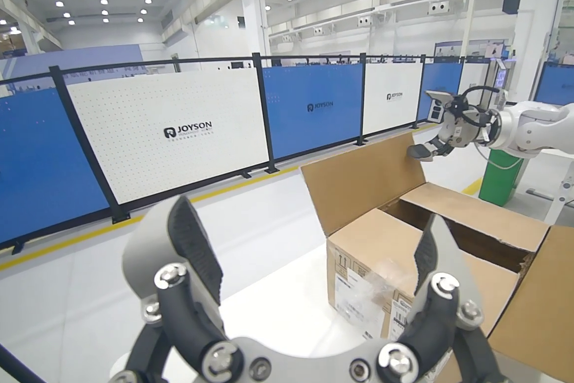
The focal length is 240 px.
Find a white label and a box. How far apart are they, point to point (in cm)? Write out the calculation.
White label: pixel (353, 295), depth ≈ 38.2 cm
Box: pixel (548, 285), depth ≈ 26.8 cm
Gap across the image ≈ 22.7 cm
Depth gap = 38.2 − 26.8 = 11.4 cm
Straight-line distance = √(gap across the image² + depth gap²) = √(22.7² + 11.4²) = 25.4 cm
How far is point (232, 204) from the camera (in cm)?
209.5
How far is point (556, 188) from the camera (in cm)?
202.0
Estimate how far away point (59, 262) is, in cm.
151.6
